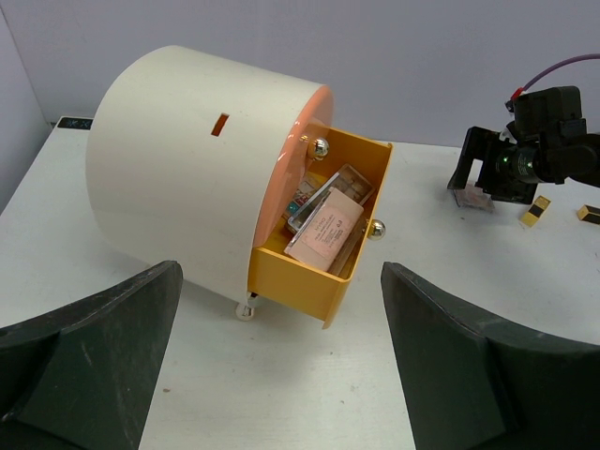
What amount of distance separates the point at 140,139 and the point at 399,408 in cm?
37.8

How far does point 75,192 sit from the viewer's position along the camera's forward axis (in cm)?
54.2

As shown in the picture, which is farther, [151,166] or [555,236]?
[555,236]

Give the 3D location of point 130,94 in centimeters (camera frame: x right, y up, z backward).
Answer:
(-13.7, 11.3, -30.8)

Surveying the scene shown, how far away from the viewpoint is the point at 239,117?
0.978ft

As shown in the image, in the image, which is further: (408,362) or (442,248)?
(442,248)

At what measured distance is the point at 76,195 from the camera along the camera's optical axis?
540 millimetres

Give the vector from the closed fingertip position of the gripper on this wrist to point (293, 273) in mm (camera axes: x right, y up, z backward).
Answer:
(6, -21, -162)

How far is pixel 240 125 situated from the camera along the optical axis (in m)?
0.295

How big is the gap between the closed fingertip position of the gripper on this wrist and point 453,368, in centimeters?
8.0

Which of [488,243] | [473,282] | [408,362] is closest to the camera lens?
[408,362]

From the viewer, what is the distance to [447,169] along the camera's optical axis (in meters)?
0.730

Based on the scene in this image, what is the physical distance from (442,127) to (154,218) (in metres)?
0.643

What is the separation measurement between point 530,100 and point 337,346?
1.320ft

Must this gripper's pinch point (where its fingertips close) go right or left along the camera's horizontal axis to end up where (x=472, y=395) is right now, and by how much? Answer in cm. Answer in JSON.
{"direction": "right", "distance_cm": 4.2}

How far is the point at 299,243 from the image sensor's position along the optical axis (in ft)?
1.181

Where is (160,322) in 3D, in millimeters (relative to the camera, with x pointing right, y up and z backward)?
(-46, -33, -129)

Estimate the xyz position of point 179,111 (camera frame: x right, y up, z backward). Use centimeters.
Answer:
(-9.3, 9.7, -30.1)

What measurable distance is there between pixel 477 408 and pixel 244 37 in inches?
25.12

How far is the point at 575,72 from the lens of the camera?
688 millimetres

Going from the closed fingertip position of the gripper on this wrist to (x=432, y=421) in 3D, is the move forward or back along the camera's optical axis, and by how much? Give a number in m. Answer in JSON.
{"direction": "back", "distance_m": 0.054}

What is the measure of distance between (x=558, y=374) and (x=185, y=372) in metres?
0.400

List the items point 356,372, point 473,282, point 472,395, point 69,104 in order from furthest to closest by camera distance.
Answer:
point 69,104 > point 473,282 > point 356,372 > point 472,395

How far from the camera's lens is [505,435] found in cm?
6.7

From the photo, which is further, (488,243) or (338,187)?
(488,243)

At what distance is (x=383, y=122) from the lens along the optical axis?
2.411 ft

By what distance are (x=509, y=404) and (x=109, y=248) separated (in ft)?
1.664
